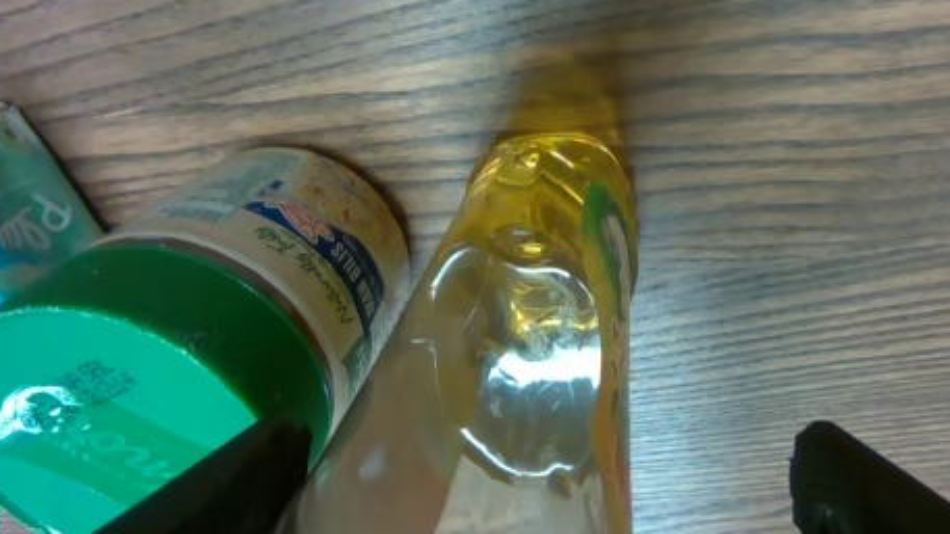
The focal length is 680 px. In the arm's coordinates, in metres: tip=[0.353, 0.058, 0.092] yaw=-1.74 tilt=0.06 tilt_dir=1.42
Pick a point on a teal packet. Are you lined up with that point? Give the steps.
Teal packet: at (3, 221)
Where the gripper would land: (590, 184)
Error right in the image ≈ -0.148 m
Error up in the image ≈ -0.004 m
Image right, in the arm's axes = (cos(yaw), sin(yaw)) = (cos(-1.74), sin(-1.74)) = (-0.168, -0.986)
Image up, in the arm's axes = (-sin(yaw), cos(yaw)) = (0.986, -0.168)
Move = error right × image right + error up × image up = -0.148 × (-0.168, -0.986) + (-0.004) × (0.986, -0.168) = (0.021, 0.147) m
New position = tip + move = (0.353, 0.058) + (0.021, 0.147) = (0.374, 0.205) m
Length of the move = √(0.021² + 0.147²) = 0.148 m
Lined up (within 0.02 m)? 0.148 ≥ 0.02, so no
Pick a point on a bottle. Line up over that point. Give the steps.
Bottle: at (512, 321)
Where the gripper would land: (590, 184)
Error right in the image ≈ -0.009 m
Error up in the image ≈ 0.011 m (measured parallel to the ground, though from here the point appears below the landing spot)
Image right, in the arm's axes = (cos(yaw), sin(yaw)) = (cos(-1.74), sin(-1.74)) = (-0.168, -0.986)
Image up, in the arm's axes = (-sin(yaw), cos(yaw)) = (0.986, -0.168)
Move = error right × image right + error up × image up = -0.009 × (-0.168, -0.986) + 0.011 × (0.986, -0.168) = (0.012, 0.007) m
New position = tip + move = (0.353, 0.058) + (0.012, 0.007) = (0.365, 0.065) m
Length of the move = √(0.012² + 0.007²) = 0.014 m
Lined up before moving (within 0.02 m)? 0.014 < 0.02, so yes
